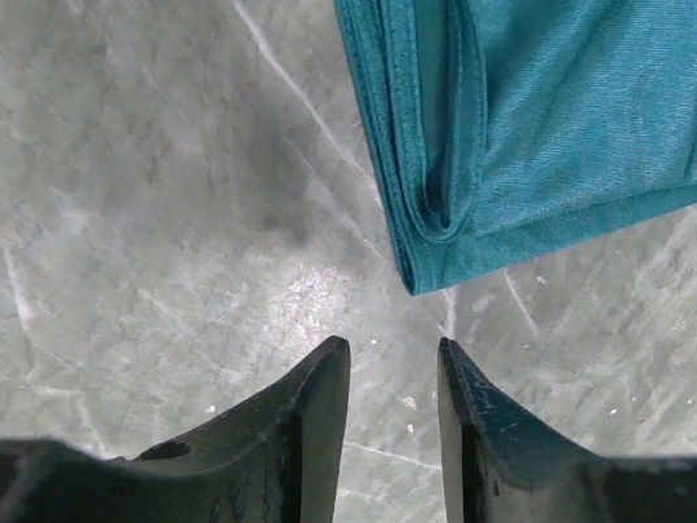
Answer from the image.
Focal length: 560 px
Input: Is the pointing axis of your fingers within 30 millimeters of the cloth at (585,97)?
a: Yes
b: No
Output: b
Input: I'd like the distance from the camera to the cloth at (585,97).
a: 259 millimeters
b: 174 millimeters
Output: b
